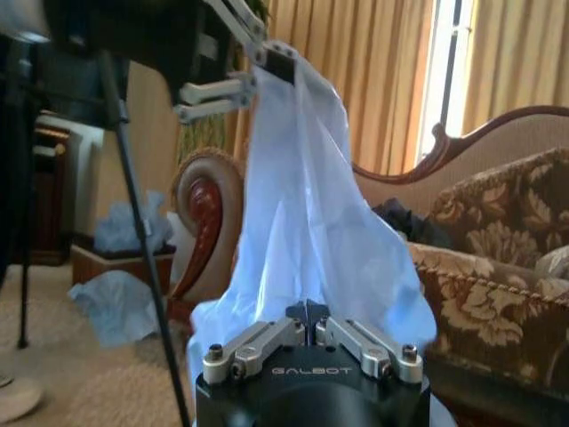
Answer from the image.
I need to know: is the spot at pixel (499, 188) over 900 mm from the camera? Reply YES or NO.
YES.
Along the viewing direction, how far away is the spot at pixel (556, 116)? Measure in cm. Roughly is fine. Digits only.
159
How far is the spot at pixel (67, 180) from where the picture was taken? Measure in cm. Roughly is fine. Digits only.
195
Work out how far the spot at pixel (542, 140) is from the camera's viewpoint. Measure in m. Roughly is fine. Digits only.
1.56
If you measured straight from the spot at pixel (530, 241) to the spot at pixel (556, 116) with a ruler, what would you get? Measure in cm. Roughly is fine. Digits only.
75
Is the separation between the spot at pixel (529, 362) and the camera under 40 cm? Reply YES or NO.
NO.
